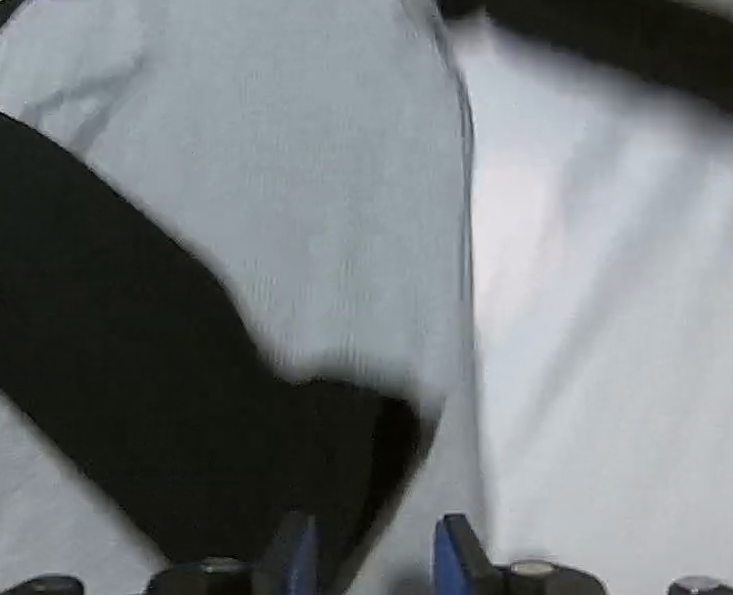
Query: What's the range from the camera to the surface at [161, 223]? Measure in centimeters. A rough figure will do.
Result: 30
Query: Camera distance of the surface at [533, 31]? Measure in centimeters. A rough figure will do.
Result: 30
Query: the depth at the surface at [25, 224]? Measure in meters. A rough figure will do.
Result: 0.33
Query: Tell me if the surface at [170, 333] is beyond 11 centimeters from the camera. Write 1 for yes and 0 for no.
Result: 1
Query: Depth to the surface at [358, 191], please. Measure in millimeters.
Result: 283
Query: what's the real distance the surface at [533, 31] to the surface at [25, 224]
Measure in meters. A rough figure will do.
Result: 0.24
